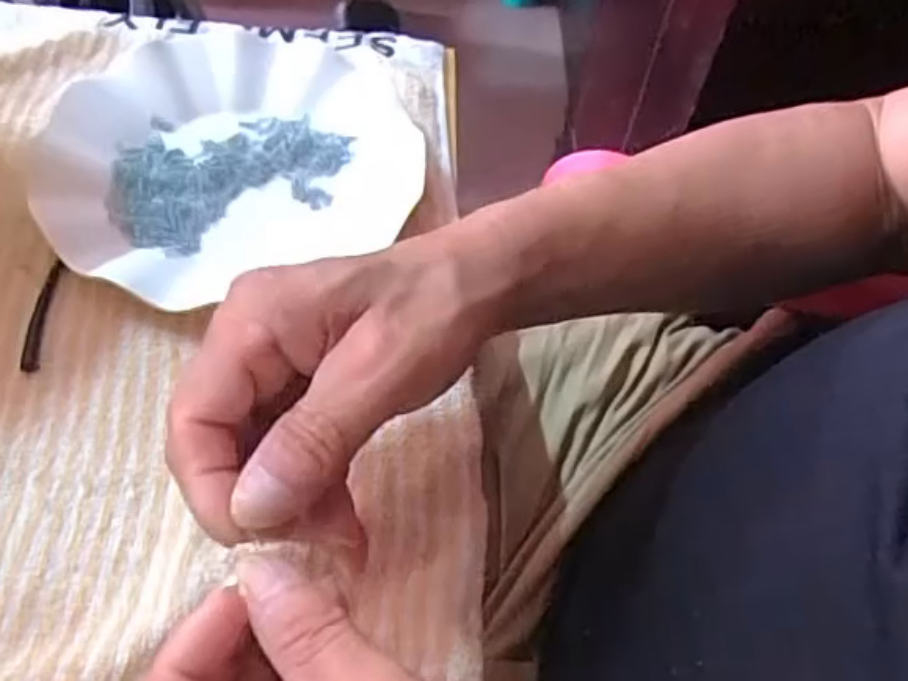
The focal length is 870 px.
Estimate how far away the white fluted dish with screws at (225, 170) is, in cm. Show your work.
Edge pixels: (28, 170), (425, 170)
Physical size ≈ 19.9 cm
Apparent size = 425 - 28 = 397 px
Distance from the camera = focal length · physical size / apparent size = 870 · 19.9 / 397 = 43.6 cm
